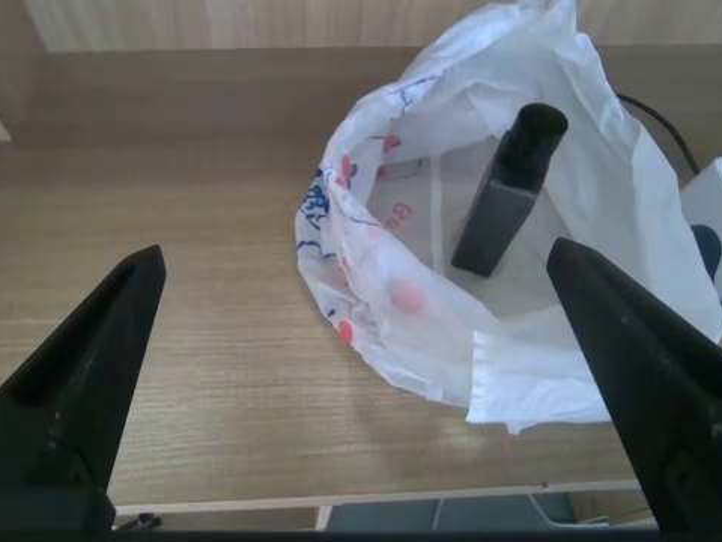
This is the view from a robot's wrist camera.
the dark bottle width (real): 3.3 cm
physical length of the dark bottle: 12.6 cm
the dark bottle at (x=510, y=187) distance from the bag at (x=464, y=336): 10.4 cm
